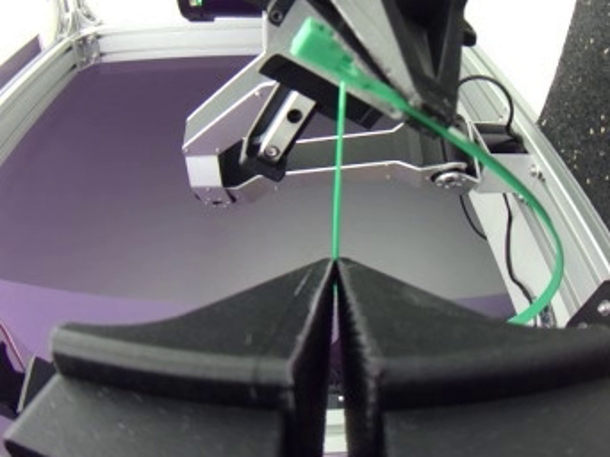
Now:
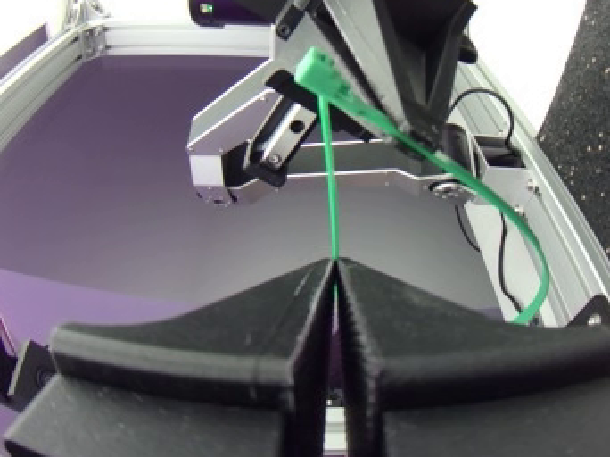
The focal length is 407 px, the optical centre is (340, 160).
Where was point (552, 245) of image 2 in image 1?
[558, 231]
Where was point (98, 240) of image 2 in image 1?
[106, 246]
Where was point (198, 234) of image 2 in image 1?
[205, 235]
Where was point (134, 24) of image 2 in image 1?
[126, 29]
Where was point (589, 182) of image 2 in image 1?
[593, 166]
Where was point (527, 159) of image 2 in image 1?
[529, 145]
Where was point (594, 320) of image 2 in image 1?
[604, 306]
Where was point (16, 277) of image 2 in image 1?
[26, 289]
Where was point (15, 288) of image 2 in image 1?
[25, 300]
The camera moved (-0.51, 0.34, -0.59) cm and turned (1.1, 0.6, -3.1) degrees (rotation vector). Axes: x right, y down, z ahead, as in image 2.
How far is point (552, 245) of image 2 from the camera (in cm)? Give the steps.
Same point in image 1: (558, 231)
Lens distortion: too large to triangulate
Depth ≈ 37.9 cm
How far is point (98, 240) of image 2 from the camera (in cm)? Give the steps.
Same point in image 1: (106, 246)
Lens distortion: too large to triangulate
Depth ≈ 136.2 cm
